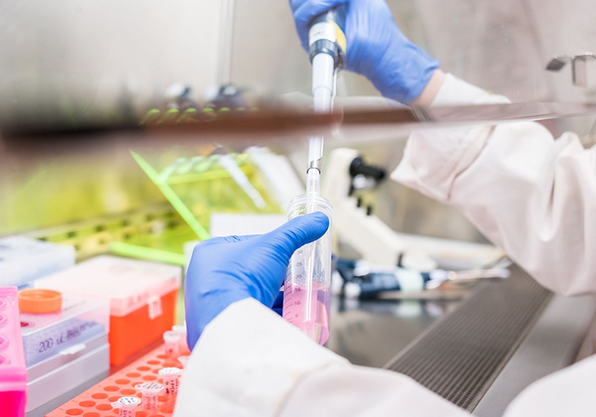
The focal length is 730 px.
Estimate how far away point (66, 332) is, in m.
0.573
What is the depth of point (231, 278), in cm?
48.2
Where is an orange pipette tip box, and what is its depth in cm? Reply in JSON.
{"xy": [125, 297], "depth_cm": 61.8}
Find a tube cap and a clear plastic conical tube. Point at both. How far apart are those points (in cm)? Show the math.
Tube cap: at (39, 301), depth ≈ 56.9 cm
Clear plastic conical tube: at (309, 275), depth ≈ 53.8 cm
Offset in the image plane ≈ 21.1 cm
Depth offset = 56.9 − 53.8 = 3.1 cm
Distance = √(offset in the image plane² + depth offset²) = √(21.1² + 3.1²) = 21.3 cm
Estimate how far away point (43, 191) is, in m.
0.804
